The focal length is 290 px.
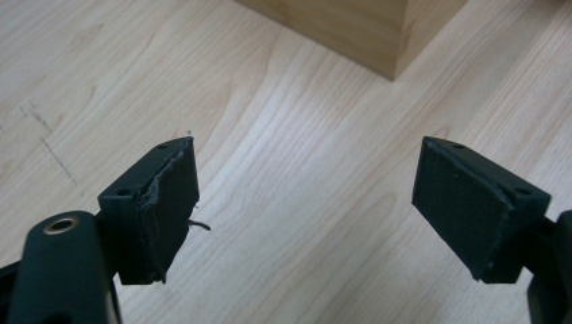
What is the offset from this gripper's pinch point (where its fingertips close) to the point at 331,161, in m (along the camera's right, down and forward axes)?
(0.015, -0.007, 0.051)

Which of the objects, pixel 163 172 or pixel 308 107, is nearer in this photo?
pixel 163 172

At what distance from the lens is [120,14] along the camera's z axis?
0.27 m

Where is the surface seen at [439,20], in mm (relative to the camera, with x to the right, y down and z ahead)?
(93, -85, 174)

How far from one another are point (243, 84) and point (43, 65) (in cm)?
19.8

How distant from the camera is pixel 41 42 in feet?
0.90

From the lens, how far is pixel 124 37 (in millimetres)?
251

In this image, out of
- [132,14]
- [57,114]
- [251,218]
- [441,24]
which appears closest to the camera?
[251,218]

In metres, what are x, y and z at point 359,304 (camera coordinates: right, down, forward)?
(0.034, 0.064, 0.131)

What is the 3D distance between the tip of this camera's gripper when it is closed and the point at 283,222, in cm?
5.0

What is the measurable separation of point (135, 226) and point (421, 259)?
0.399 feet

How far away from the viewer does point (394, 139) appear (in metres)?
0.16

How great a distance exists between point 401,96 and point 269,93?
82mm

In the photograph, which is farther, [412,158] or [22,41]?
[22,41]

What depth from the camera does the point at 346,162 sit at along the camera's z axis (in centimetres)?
16.1

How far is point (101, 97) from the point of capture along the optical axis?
22.4cm

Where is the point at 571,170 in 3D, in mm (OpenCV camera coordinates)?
(135, 4, 136)

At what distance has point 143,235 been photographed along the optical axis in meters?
0.07

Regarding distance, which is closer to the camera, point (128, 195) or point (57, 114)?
point (128, 195)

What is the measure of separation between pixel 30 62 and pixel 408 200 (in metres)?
0.33

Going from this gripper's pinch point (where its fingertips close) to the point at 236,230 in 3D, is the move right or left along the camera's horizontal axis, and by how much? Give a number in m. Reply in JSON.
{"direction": "left", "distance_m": 0.036}

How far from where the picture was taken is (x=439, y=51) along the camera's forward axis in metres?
0.18

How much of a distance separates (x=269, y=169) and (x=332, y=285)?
70mm

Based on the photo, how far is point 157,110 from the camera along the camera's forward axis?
0.678 ft

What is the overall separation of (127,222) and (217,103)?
141 millimetres

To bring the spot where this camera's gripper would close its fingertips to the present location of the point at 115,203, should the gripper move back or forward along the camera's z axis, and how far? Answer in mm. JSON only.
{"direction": "back", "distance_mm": 47}

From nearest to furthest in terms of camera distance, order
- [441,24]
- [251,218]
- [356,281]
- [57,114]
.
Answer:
[356,281], [251,218], [441,24], [57,114]
